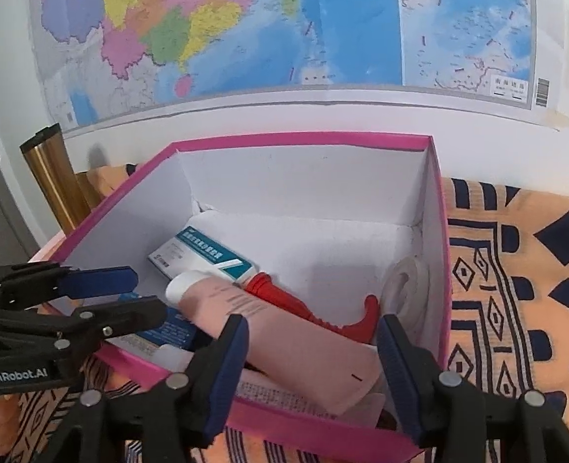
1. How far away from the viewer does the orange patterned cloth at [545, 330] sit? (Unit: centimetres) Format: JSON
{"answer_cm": 18}
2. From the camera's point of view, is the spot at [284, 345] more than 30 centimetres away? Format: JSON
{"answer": false}
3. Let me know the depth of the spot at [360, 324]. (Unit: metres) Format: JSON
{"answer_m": 0.22}
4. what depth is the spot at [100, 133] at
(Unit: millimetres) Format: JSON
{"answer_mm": 498}
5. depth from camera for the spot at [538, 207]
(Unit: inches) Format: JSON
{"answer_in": 9}
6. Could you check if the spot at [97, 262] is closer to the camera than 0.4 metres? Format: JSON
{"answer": true}
